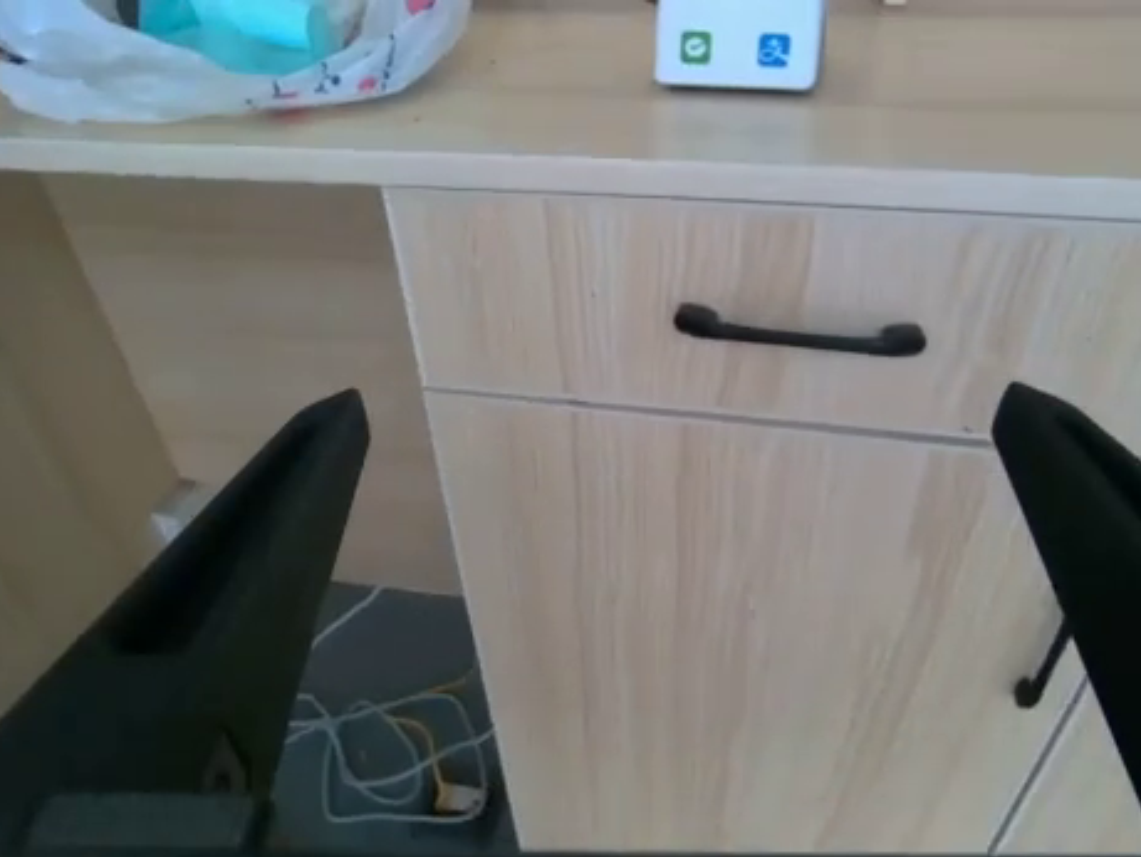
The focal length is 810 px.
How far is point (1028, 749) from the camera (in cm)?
63.3
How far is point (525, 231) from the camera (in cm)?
40.9
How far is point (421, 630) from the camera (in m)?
1.312
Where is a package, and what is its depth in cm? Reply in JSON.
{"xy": [176, 85], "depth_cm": 43.1}
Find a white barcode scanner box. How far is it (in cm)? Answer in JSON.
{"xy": [743, 45], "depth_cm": 45.0}
